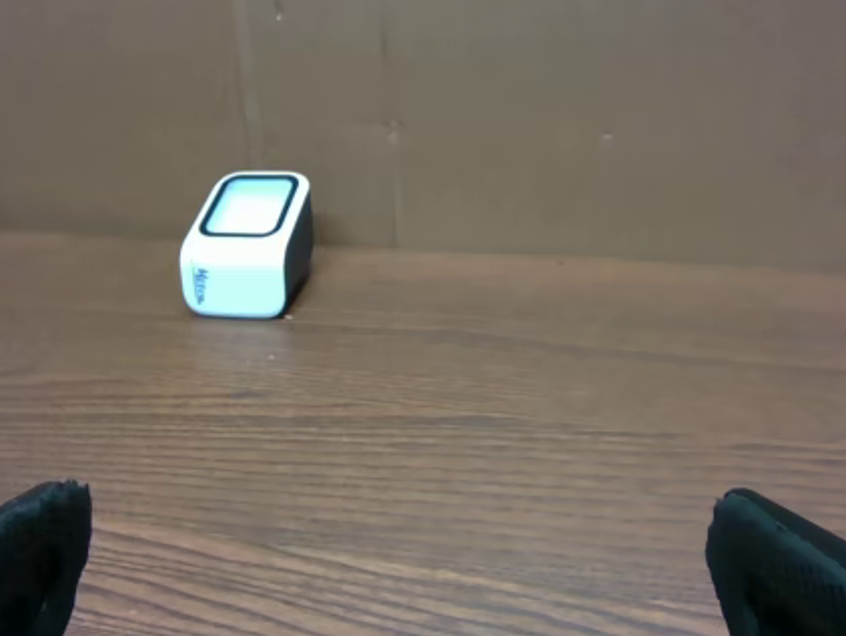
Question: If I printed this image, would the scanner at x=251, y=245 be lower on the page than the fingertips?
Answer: no

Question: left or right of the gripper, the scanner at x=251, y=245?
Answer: left

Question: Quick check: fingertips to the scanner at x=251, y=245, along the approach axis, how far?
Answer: 404 millimetres

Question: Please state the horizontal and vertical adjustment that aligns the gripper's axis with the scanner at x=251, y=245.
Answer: 120 millimetres to the left and 116 millimetres down

